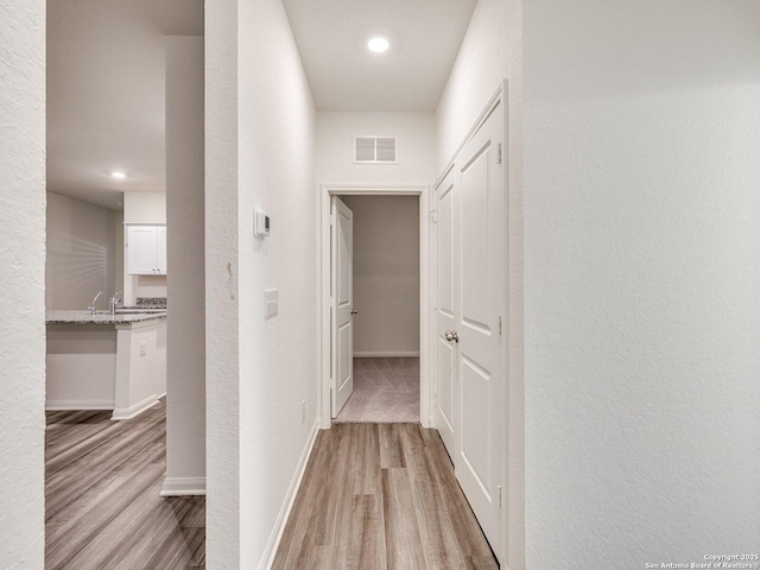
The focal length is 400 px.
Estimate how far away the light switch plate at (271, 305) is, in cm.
177.2
